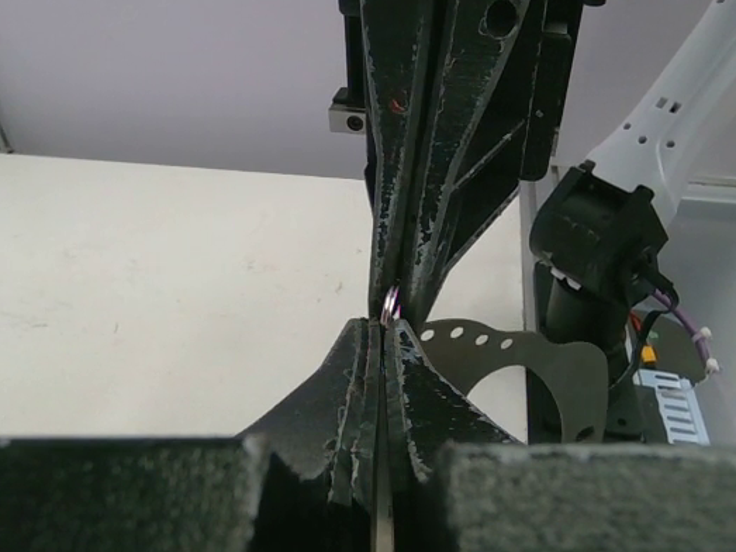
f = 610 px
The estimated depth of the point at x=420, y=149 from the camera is 155 millimetres.
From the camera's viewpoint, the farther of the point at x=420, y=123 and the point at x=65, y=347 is the point at x=65, y=347.
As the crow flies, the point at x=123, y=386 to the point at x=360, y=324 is 393 millimetres.
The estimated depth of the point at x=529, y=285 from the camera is 560 millimetres.
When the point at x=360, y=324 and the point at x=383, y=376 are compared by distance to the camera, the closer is the point at x=383, y=376.
